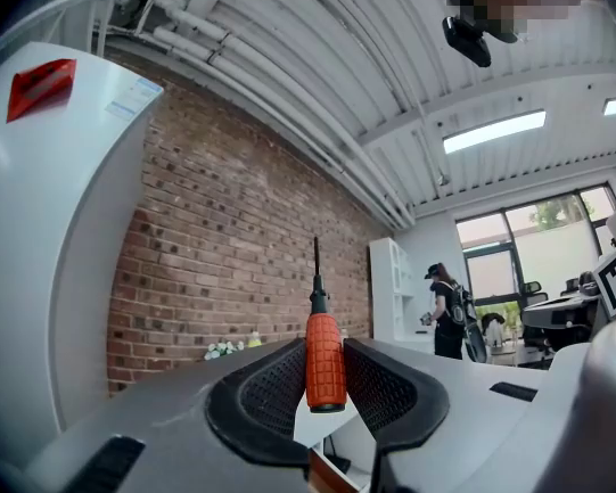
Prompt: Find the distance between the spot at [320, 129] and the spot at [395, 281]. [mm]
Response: 1758

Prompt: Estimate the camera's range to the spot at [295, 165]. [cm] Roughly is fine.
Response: 146

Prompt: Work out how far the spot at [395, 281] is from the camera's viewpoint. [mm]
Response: 1745

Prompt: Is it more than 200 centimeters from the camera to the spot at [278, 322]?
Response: no

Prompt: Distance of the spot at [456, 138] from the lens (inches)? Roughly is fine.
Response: 44

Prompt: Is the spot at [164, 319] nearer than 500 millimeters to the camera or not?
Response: no

